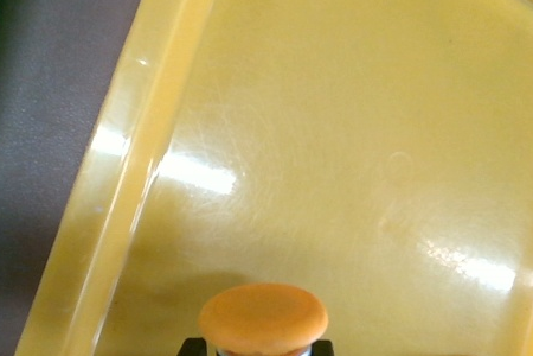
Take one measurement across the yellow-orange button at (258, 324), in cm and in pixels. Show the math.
Physical size ≈ 4.0 cm
Edge pixels: (199, 324), (327, 324)
Size in the image = 327 - 199 = 128 px
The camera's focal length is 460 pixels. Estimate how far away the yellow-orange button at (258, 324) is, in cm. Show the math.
Depth = focal length * physical size / size in the image = 460 * 4.0 / 128 = 14.4 cm
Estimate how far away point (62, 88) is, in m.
0.176
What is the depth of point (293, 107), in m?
0.207
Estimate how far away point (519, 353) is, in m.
0.254
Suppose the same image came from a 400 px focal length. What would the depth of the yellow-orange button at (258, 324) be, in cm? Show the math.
Depth = focal length * physical size / size in the image = 400 * 4.0 / 128 = 12.5 cm
